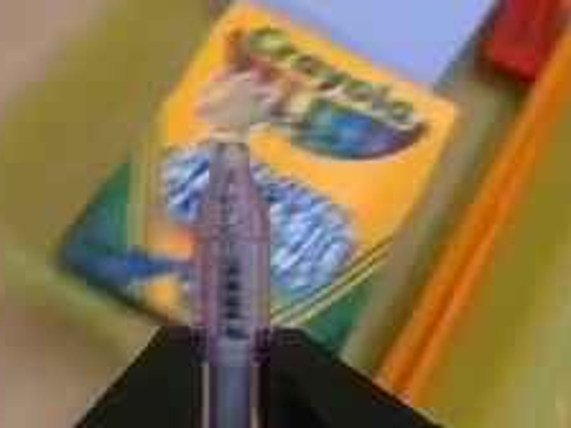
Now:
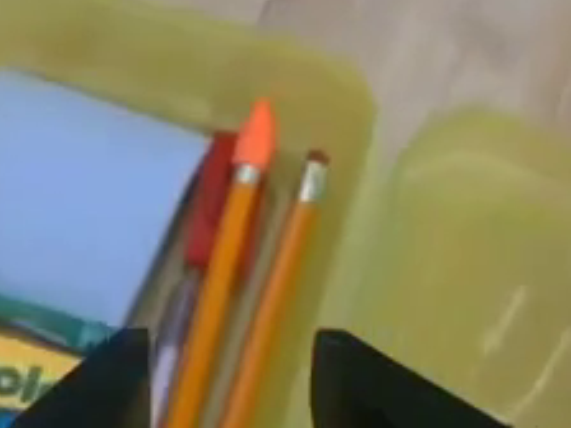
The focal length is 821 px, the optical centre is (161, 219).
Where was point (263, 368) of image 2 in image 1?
[538, 163]
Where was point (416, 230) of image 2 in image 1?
out of view
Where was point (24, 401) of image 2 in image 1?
[372, 110]
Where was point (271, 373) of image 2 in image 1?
[542, 171]
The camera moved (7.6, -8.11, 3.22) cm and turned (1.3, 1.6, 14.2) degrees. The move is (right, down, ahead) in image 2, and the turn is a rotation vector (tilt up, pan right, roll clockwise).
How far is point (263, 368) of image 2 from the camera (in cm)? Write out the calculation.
Match in image 1: (538, 163)
Lens distortion: small
Corrected for the turn = (538, 163) rotated by (-1.3, -1.6, -14.2) degrees = (487, 95)
Parallax in y = 95 - 368 = -273 px
Pixels from centre = 95 - 219 = -124 px
Depth = (focal length · move down - pixels from centre · move ahead) / parallax = (821 · (-8.11) - (-124) · 3.22) / (-273) = (-6658.31 - (-399.28)) / (-273) = -6259.03 / (-273) = 22.9 cm
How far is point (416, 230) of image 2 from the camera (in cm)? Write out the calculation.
Match in image 1: out of view, so can't triangulate
Depth by eye ≈ 25.2 cm
